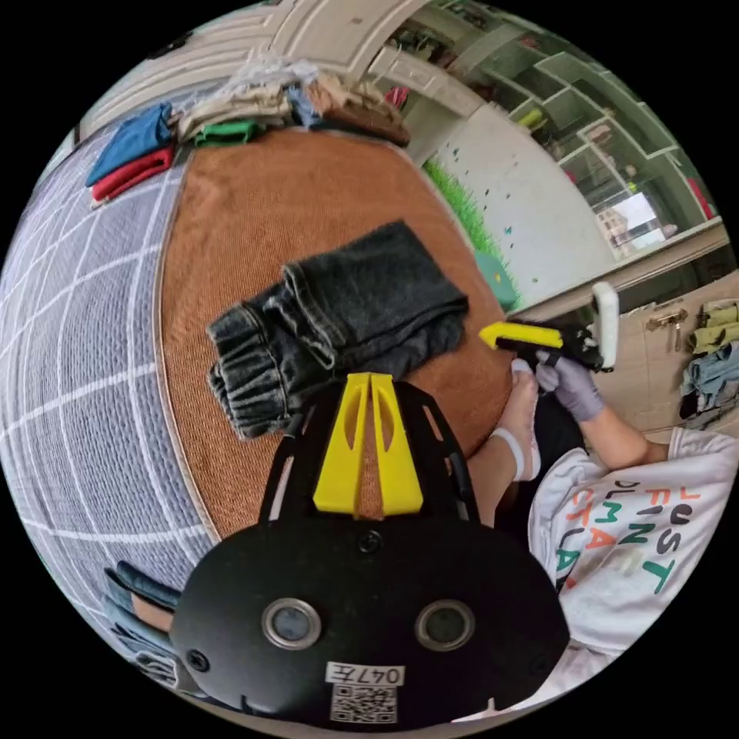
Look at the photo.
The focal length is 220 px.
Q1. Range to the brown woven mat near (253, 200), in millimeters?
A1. 381

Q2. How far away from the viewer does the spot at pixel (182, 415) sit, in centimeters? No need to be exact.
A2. 26

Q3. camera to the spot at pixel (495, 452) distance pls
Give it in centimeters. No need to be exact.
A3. 47

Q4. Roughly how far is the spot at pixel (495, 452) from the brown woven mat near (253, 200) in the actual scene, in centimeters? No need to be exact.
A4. 88

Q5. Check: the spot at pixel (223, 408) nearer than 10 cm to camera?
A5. no

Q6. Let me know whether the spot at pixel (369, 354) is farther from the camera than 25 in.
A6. no

